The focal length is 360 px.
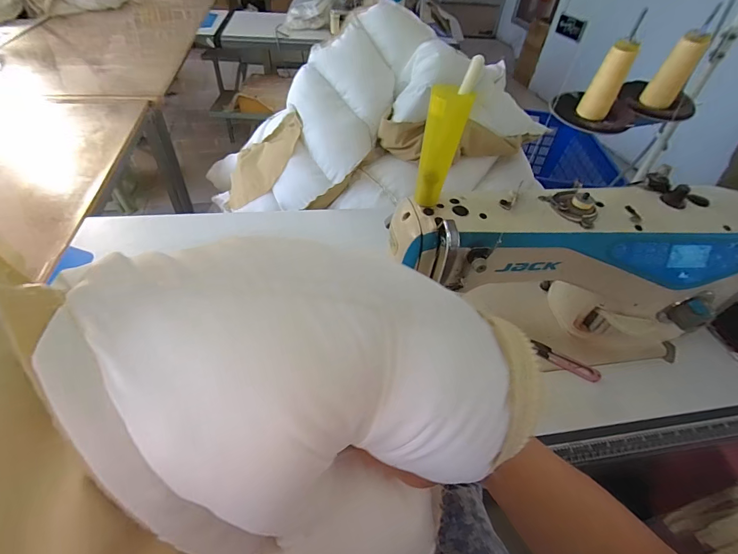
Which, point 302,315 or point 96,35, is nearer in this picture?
point 302,315

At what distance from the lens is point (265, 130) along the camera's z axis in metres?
0.84

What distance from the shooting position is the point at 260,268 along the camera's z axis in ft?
0.47

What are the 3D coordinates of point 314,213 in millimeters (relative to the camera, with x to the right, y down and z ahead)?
(-117, -136, 769)

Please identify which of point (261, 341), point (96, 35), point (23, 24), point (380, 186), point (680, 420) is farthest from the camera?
point (96, 35)

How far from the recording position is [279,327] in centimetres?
11.8

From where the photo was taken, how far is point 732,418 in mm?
460

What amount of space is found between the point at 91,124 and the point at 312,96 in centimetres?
155.3

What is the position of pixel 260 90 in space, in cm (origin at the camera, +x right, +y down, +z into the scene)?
(-48.0, -82.3, 157.2)

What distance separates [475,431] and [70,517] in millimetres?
136

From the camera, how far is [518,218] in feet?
1.26

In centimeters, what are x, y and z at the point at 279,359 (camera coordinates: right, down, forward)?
(-2.8, 2.6, 11.1)

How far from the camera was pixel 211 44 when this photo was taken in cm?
141.2

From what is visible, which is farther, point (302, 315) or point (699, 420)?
point (699, 420)

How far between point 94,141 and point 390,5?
1.51 meters

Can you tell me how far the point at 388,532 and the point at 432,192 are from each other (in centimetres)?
29.4

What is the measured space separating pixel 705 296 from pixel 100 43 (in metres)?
2.35

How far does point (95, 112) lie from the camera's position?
172.5cm

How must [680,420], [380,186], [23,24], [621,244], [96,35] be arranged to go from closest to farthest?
[621,244], [680,420], [380,186], [23,24], [96,35]

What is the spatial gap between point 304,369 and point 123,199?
199.8 cm

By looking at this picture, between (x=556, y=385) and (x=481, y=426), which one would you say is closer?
(x=481, y=426)

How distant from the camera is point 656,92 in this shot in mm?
583

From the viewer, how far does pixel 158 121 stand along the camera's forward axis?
3.544ft
